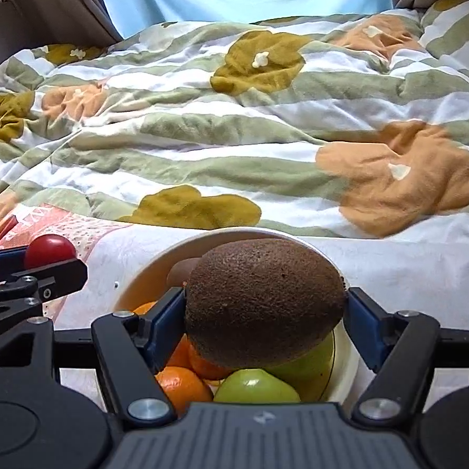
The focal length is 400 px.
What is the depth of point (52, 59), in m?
1.277
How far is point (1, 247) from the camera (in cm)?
43.0
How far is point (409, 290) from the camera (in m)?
0.292
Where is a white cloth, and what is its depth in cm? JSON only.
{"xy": [468, 278], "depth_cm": 28.4}
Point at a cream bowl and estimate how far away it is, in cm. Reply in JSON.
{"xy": [345, 365], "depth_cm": 23.3}
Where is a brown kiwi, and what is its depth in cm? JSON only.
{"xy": [264, 301], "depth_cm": 11.8}
